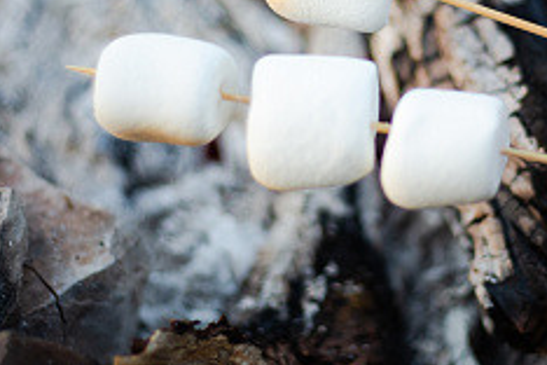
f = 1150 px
I want to know how far the rock located at (x=57, y=223) is from the camera.
1: 48.9 cm
2: 30.7 cm
2
Estimate the distance that separates the rock located at (x=57, y=223) and pixel (x=389, y=54).
1: 6.2 cm
2: 16.9 cm
3: 28.0 cm
4: 10.2 cm
4
From the marshmallow located at (x=164, y=90), how far is pixel (x=211, y=345)?
1: 6.5 cm
2: 11.0 cm
1
From the camera, how far is the marshmallow located at (x=164, y=90)?
1: 25.1 cm
2: 38.5 cm
3: 59.0 cm
1
Which one is more in the foreground, pixel (x=211, y=345) or pixel (x=365, y=242)?
1: pixel (x=211, y=345)
2: pixel (x=365, y=242)
1
Straight-line distance, pixel (x=1, y=90) to pixel (x=365, y=242)?
1: 6.9 cm
2: 12.9 cm
2
If I'm looking through this camera, how far away is pixel (x=1, y=90)?
1: 77.7 cm
2: 37.3 cm
3: 25.9 cm
4: 53.8 cm
2
